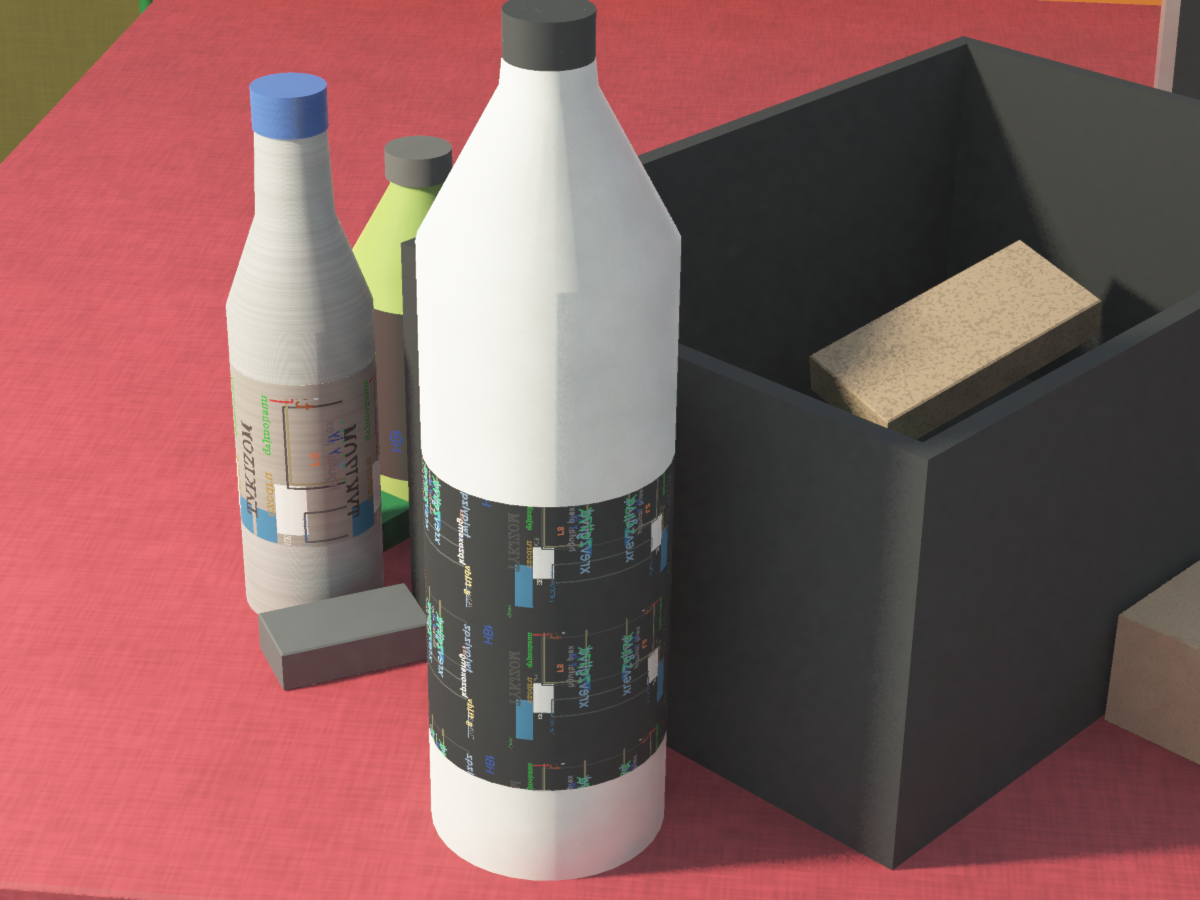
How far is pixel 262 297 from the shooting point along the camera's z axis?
0.925 metres

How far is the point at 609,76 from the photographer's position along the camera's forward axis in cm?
163.0

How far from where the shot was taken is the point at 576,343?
0.740 metres

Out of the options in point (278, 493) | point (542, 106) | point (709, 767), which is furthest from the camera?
point (278, 493)

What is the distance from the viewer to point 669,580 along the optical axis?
0.821 metres

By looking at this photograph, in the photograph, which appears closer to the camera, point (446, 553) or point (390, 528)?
point (446, 553)

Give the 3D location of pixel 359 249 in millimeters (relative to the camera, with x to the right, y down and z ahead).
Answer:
(-108, -90, 1042)

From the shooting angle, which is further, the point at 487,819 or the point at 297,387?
the point at 297,387

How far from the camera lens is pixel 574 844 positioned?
2.735 ft

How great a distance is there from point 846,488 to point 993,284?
32.0 cm

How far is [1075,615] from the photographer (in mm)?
888

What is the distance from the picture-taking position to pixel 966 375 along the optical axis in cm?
104.8

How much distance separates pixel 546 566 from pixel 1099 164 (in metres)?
0.471

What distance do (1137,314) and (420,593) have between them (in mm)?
392

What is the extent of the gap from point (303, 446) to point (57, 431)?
9.68 inches

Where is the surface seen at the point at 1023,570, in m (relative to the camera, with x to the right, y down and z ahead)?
(0.154, 0.044, 0.844)

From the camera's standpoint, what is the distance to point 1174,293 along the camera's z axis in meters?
1.123

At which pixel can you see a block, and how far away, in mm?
[343, 636], 950 mm
